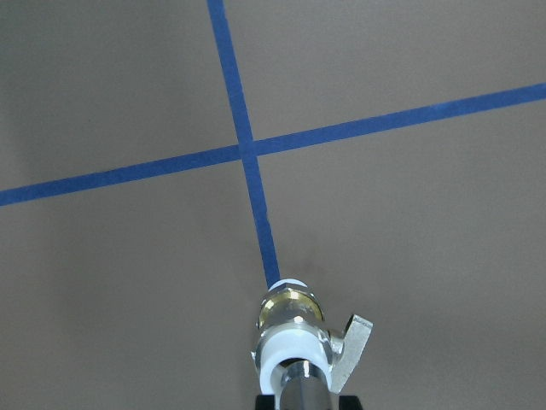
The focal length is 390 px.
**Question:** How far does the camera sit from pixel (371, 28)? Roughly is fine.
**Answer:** about 10 in

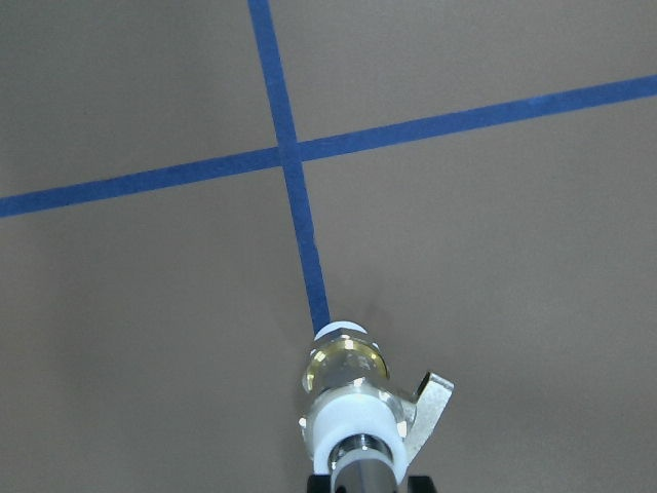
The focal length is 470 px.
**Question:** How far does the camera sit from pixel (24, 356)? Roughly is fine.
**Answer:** about 10 in

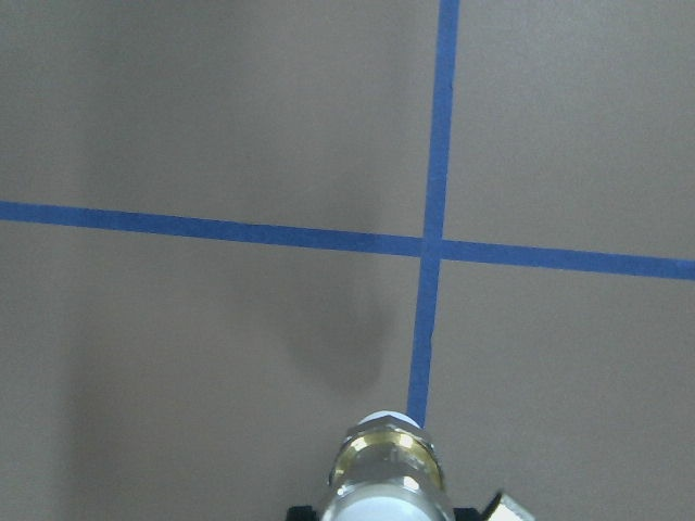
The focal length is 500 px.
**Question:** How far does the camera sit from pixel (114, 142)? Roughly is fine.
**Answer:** about 10 in

